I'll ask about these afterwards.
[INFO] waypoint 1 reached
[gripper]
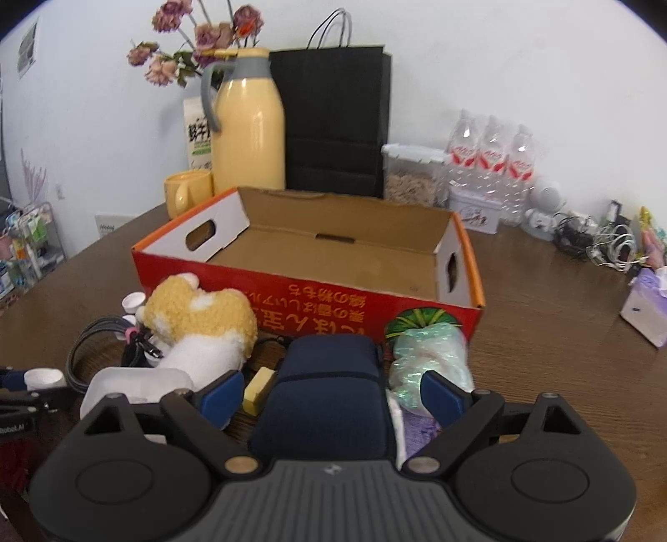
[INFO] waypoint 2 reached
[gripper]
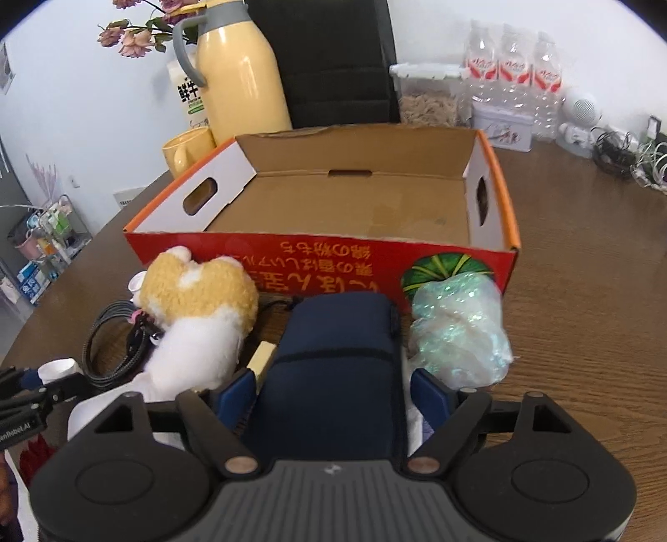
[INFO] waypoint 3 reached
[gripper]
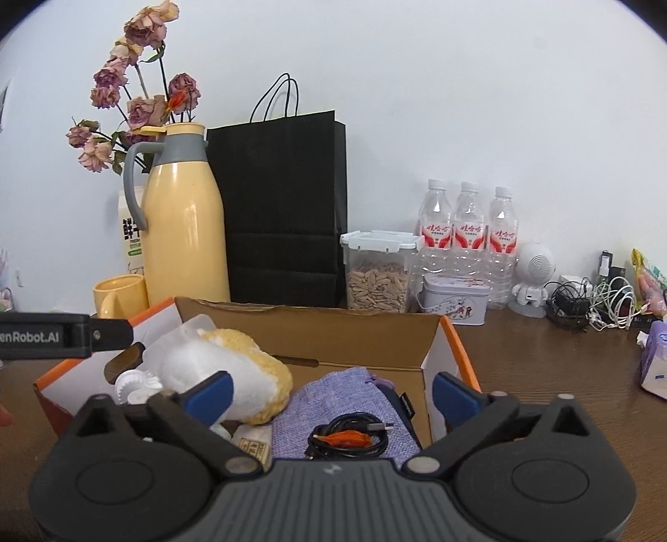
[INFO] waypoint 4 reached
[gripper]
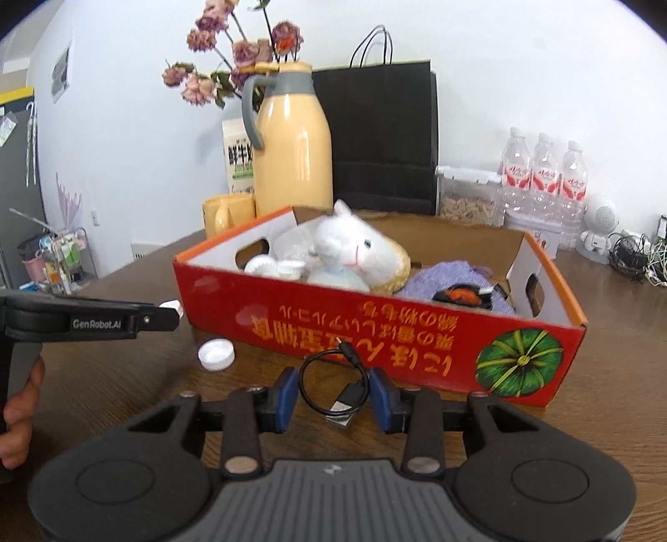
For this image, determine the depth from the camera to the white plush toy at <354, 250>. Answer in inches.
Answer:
9.2 inches
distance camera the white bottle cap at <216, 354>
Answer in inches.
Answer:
9.2 inches
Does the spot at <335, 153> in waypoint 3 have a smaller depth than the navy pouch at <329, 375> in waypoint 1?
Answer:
No
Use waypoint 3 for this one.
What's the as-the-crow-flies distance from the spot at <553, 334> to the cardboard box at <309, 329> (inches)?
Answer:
15.8 inches
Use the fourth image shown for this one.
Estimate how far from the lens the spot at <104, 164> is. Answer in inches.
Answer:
40.6 inches
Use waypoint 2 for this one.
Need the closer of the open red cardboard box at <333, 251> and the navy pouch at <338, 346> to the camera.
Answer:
The navy pouch
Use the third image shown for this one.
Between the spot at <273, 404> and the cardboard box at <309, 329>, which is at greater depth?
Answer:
The cardboard box at <309, 329>
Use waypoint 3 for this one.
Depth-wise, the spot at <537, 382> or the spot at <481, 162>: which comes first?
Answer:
The spot at <537, 382>
